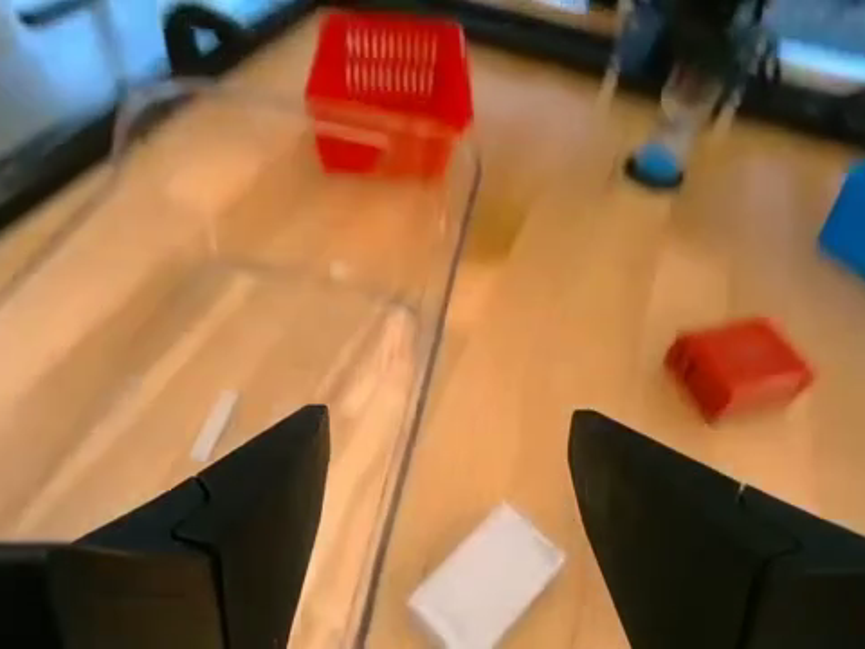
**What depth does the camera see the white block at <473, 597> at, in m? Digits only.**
0.227

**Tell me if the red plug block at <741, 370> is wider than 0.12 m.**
No

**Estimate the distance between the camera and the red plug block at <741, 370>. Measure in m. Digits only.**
0.298

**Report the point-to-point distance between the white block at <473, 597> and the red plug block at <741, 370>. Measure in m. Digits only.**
0.185

